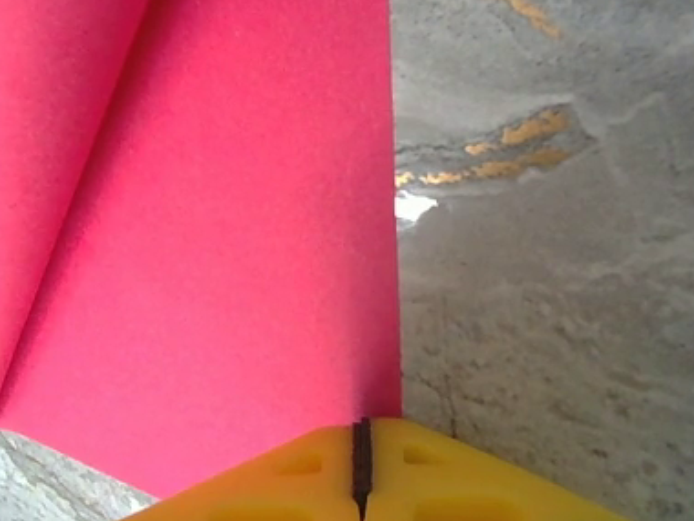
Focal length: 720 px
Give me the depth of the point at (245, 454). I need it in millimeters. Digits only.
112

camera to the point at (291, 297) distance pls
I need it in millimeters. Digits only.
92

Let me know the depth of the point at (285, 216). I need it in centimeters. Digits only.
8.6

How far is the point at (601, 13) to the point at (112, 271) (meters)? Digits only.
0.078

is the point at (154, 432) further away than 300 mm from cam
no

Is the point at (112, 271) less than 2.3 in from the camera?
no

